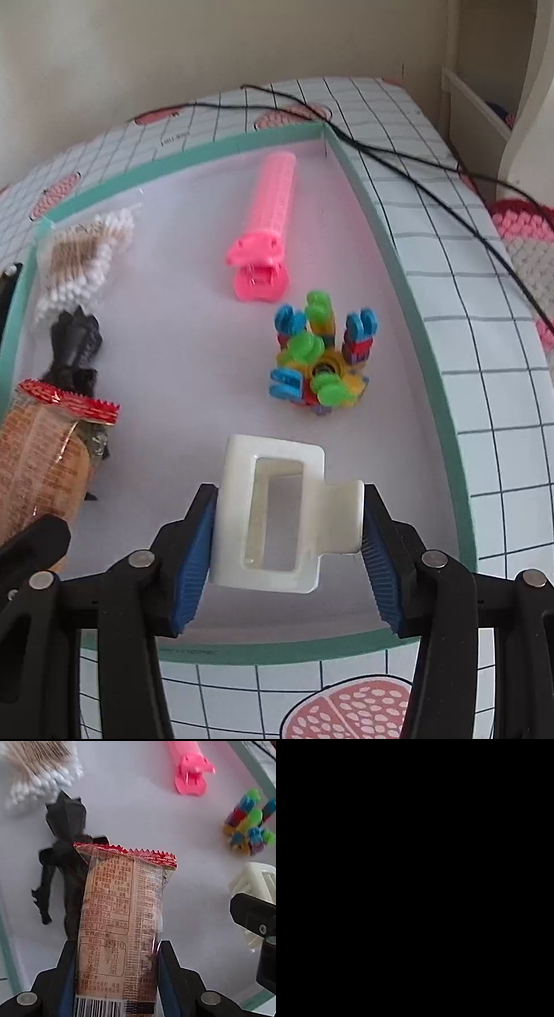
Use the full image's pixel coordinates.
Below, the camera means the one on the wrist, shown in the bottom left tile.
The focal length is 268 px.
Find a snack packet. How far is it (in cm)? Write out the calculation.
Position in the image: (121, 930)
Opposite edges: (78, 939), (156, 945)
Span in the image = √((156 − 78)² + (945 − 939)²) = 78 px
Actual span ≈ 3.3 cm
Distance from the camera = focal length × actual span / span in the image = 268 × 3.3 / 78 = 11.3 cm
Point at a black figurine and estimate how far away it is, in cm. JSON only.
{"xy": [60, 847], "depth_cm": 15.5}
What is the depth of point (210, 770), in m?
0.184
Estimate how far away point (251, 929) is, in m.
0.129
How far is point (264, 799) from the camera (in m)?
0.203
